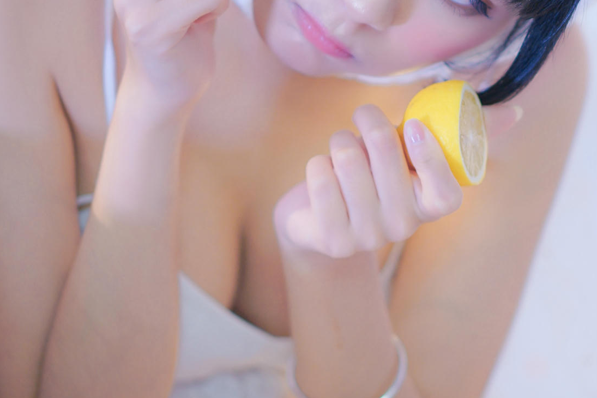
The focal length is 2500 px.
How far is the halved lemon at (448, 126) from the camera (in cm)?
132.0
